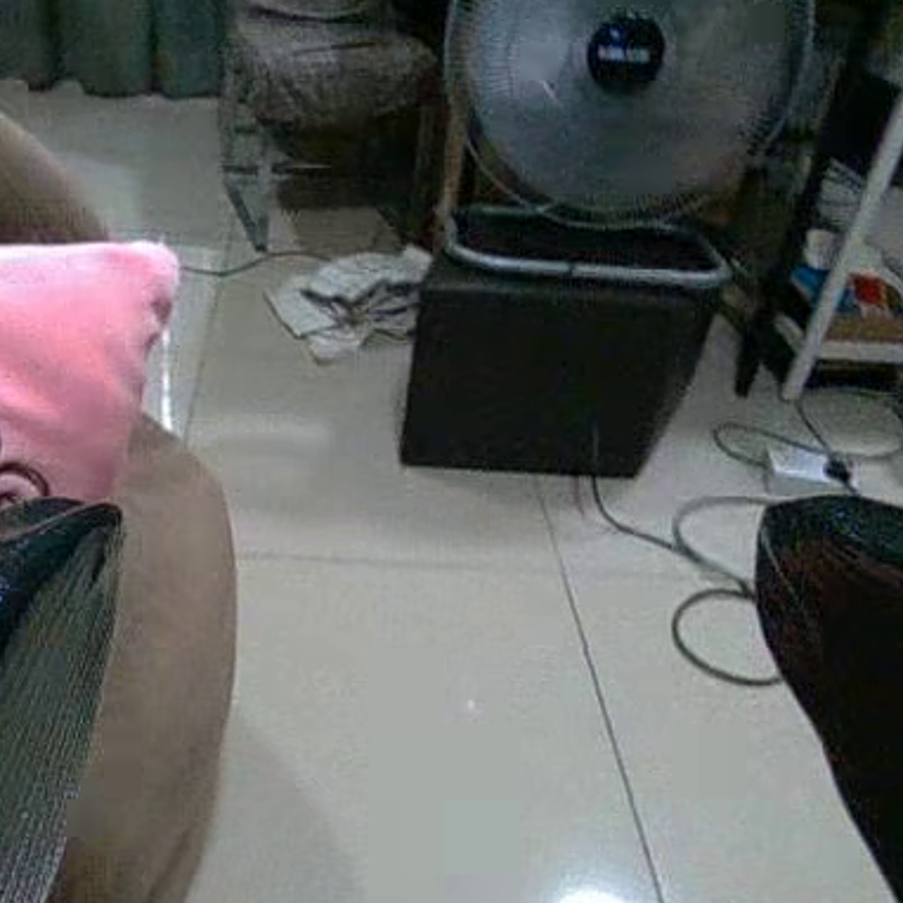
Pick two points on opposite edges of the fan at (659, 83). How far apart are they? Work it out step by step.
Physical size ≈ 43.7 cm
Endpoints: (447, 83), (795, 83)
Size in pixels = 795 - 447 = 348 px
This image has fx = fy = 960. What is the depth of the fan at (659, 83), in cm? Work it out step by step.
Distance = focal length · physical size / size in pixels = 960 · 43.7 / 348 = 120.6 cm
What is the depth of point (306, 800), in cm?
98.2
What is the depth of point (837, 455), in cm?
149.9
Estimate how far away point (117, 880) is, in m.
0.620
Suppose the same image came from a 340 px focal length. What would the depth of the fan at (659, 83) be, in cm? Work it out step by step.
Distance = focal length · physical size / size in pixels = 340 · 43.7 / 348 = 42.7 cm
